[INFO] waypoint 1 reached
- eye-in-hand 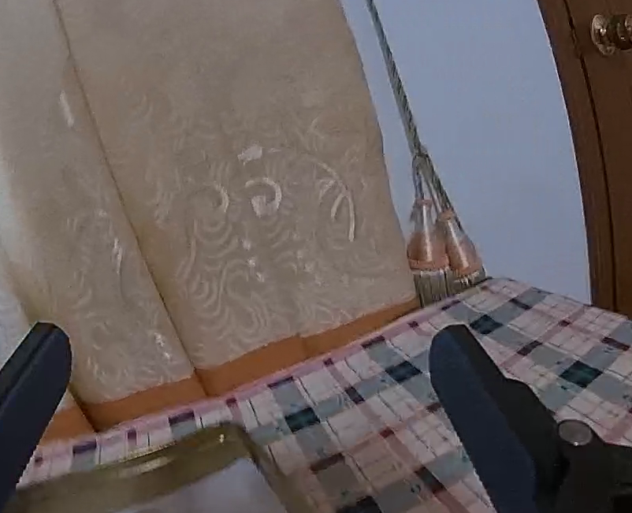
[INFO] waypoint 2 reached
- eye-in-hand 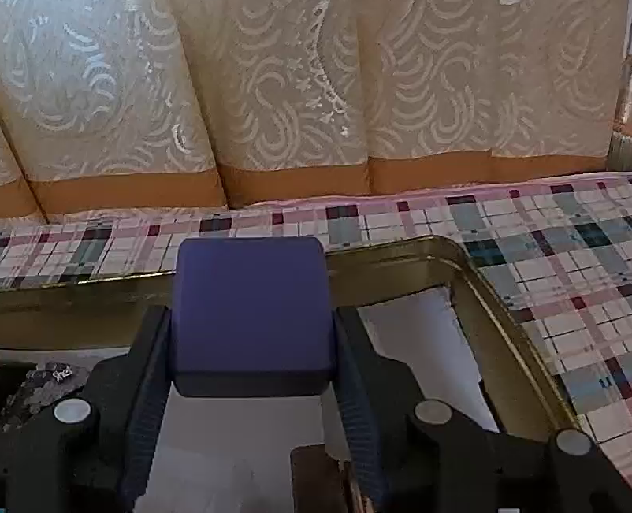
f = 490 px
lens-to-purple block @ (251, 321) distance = 112 mm
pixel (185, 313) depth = 112 mm
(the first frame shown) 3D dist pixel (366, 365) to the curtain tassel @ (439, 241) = 161 mm
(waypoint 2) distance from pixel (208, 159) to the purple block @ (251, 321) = 223 mm
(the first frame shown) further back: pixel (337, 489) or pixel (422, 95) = Pixel (422, 95)
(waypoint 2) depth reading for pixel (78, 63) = 253 mm
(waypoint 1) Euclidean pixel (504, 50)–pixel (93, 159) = 466 mm
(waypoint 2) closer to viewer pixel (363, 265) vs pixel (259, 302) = Pixel (259, 302)
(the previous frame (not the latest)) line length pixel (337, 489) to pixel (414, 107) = 353 mm
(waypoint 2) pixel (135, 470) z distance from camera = 75 mm
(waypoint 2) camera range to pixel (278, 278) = 120 mm
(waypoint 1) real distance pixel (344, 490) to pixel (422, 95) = 369 mm
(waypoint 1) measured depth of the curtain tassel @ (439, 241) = 475 mm
